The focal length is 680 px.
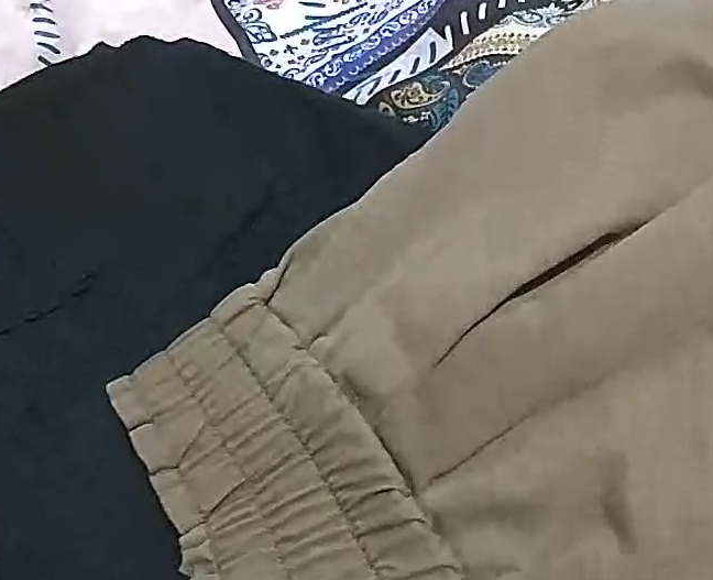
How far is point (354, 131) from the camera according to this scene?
0.831 ft

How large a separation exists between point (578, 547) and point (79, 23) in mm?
356

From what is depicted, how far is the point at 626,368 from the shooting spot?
0.418 ft

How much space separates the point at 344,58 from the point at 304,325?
199mm

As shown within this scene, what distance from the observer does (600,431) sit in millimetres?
121

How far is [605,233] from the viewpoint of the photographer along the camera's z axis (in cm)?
14.4

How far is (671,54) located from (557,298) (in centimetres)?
9.7

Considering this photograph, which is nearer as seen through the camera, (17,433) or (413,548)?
(413,548)

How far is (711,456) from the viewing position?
111mm

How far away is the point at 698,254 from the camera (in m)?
0.133

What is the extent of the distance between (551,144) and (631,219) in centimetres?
3.5

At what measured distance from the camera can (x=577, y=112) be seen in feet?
0.572

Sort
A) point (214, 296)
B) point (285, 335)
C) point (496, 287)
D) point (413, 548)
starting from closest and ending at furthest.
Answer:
point (413, 548)
point (496, 287)
point (285, 335)
point (214, 296)

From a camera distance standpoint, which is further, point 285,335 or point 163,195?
point 163,195

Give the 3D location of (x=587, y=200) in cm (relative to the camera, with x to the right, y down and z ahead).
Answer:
(5.3, -2.2, 15.2)

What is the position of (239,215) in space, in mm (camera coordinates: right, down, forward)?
(-42, -28, 245)

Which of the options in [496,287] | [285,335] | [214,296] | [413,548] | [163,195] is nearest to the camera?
[413,548]

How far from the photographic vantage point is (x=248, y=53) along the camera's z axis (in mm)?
338

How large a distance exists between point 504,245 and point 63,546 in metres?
0.145

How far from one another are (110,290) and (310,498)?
0.131m

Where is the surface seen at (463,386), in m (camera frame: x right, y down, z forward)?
(0.022, 0.019, 0.136)

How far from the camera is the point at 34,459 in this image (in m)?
0.189

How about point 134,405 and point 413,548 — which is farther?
point 134,405
